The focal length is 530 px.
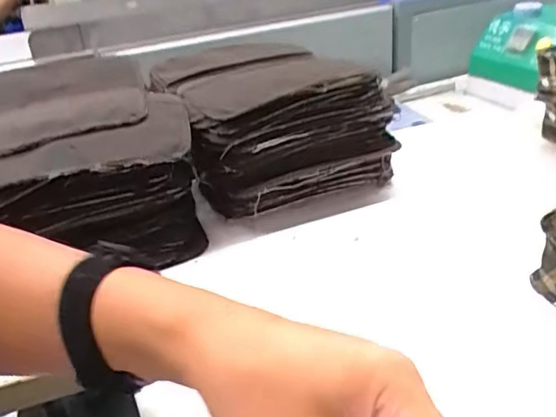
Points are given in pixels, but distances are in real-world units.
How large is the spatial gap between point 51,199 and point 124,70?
0.233 metres

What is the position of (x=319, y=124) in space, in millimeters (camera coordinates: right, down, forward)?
(42, -85, 535)

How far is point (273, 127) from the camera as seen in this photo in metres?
0.510

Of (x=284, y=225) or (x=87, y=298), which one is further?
(x=284, y=225)

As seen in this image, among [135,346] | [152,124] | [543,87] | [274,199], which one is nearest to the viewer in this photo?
[135,346]

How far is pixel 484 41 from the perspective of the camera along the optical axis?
125.0 cm

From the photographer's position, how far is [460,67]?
1762 millimetres

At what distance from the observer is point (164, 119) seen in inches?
19.45

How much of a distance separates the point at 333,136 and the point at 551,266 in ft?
0.775

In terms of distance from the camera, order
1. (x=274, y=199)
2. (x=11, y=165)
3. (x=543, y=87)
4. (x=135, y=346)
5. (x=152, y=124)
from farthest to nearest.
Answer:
(x=543, y=87) > (x=274, y=199) > (x=152, y=124) > (x=11, y=165) > (x=135, y=346)

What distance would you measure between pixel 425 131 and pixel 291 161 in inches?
13.34

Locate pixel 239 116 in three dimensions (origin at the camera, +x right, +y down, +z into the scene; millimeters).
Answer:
(-37, -88, 507)

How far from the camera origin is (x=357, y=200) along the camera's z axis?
568 millimetres

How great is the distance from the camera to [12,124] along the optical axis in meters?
0.528

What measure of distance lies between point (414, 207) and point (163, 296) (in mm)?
435

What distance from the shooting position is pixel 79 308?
25.1 cm

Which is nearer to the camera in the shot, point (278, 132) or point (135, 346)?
point (135, 346)

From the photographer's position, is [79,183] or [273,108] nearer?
[79,183]

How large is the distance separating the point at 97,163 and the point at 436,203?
1.480 ft

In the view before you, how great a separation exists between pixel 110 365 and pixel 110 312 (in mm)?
31

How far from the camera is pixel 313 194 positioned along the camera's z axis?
559 mm

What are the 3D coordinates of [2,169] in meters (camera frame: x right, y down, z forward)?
(-0.232, -0.033, 0.444)

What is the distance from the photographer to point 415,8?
1.430 m
